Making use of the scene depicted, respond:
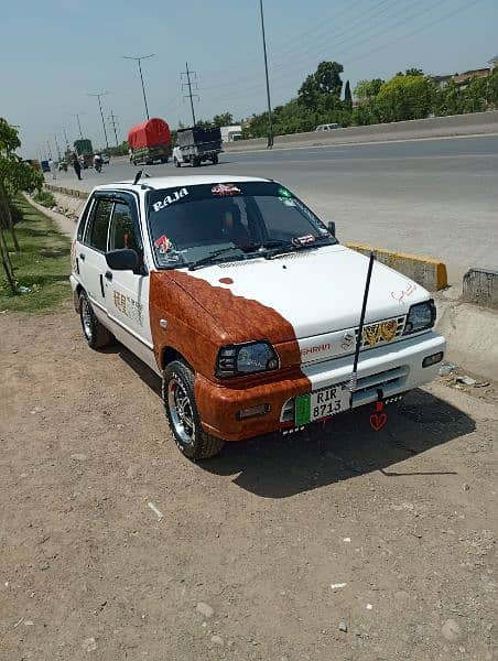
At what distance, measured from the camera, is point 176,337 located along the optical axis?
12.2ft

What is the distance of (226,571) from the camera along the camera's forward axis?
293cm

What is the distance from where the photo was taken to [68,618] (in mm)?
2727

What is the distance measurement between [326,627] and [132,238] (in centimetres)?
315

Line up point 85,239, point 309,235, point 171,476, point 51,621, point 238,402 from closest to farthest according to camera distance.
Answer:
point 51,621
point 238,402
point 171,476
point 309,235
point 85,239

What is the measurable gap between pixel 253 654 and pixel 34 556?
55.7 inches

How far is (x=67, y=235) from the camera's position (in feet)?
56.0

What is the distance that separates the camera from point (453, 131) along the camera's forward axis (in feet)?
96.2

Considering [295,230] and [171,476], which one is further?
[295,230]

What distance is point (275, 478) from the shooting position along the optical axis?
3.67m

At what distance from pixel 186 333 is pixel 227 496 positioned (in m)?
1.04

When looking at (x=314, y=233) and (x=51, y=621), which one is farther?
(x=314, y=233)

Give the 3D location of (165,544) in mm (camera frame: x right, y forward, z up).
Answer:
(-458, 3172, -1179)

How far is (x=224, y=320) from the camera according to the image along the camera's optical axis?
132 inches

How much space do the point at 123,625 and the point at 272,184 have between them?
3667mm

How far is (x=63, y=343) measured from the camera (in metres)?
6.83

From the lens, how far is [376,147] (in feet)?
97.2

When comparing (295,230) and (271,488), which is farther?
(295,230)

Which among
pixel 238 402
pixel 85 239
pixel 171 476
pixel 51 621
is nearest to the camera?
pixel 51 621

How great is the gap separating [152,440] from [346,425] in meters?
1.45

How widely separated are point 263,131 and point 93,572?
6541 cm

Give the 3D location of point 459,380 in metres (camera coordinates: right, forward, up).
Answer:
(1.77, 4.85, -0.42)

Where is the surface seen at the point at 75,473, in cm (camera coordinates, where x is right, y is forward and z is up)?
(-120, 400, -99)
